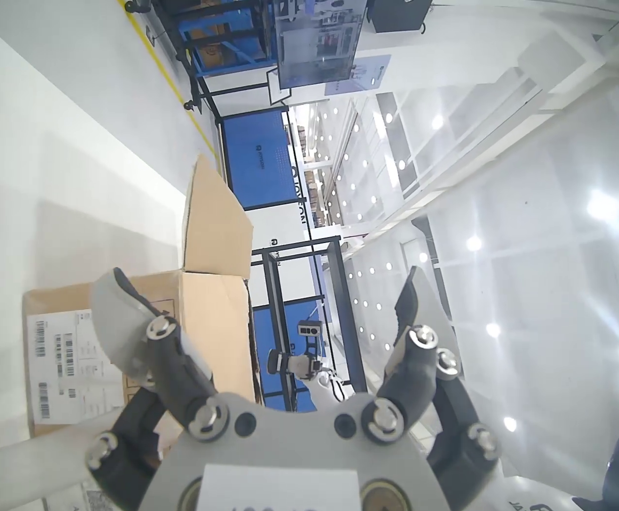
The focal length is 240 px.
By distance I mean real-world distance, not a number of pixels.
**Give an estimate of the distance between the spot at column 199, row 251 and the spot at column 215, row 491.**
225 millimetres.

**Give the depth of the spot at column 427, row 99 relative to the camera.**
4121 millimetres.

**Depth reading at the spot at column 55, row 322?**
183 millimetres.

